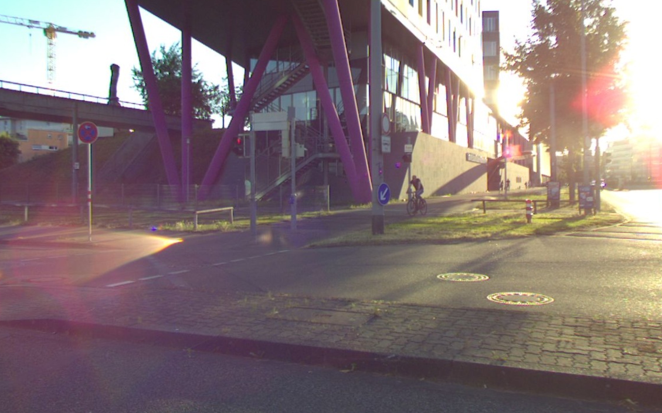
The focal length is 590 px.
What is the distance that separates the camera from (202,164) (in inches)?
1857

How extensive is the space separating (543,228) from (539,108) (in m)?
16.7

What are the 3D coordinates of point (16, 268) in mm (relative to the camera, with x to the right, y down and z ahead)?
(-5344, 1012, 9903)

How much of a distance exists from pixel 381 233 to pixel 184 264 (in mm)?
6768

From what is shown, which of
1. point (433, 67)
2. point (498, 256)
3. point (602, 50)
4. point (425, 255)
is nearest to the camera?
point (498, 256)

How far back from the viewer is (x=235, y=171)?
46.4 metres

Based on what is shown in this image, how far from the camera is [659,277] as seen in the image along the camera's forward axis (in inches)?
303

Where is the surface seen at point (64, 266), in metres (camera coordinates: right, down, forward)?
(-4.64, 1.02, 10.15)

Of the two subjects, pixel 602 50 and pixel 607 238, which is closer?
pixel 607 238

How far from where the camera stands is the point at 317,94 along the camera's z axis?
36.3 metres

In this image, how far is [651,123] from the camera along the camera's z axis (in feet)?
103

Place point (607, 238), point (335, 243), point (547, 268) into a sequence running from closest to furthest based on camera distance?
point (547, 268) → point (607, 238) → point (335, 243)

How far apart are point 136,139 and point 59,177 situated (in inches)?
302

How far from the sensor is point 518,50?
31.8 m

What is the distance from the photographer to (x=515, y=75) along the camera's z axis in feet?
106

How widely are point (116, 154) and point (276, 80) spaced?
2218 centimetres

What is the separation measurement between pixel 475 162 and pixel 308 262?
59.9 metres

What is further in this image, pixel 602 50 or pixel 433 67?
pixel 433 67

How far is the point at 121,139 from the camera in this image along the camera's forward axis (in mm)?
58140

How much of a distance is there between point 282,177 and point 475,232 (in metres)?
24.3

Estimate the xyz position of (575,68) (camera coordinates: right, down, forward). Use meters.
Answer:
(12.45, -6.83, 29.70)

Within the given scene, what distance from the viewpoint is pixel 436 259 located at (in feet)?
34.0

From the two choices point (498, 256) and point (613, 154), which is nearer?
point (498, 256)
